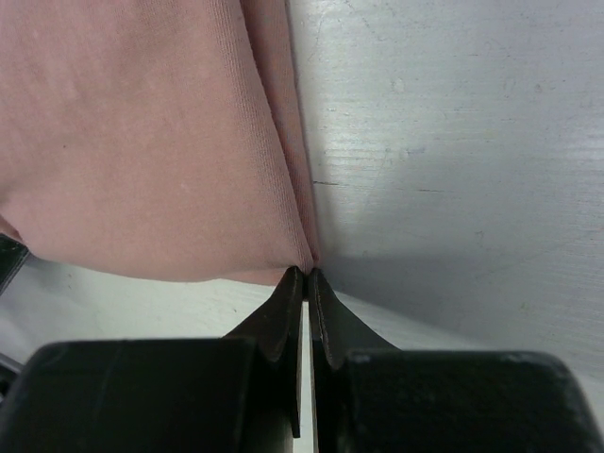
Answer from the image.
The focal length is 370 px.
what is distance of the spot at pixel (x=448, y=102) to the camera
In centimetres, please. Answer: 10.0 centimetres
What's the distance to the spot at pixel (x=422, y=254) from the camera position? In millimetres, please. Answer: 125 millimetres
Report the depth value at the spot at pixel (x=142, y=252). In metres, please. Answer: 0.171 metres
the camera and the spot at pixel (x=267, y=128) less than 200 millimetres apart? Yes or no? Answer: yes
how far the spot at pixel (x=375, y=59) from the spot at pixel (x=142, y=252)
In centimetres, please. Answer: 13.1 centimetres
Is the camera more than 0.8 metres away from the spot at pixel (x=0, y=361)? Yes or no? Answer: no
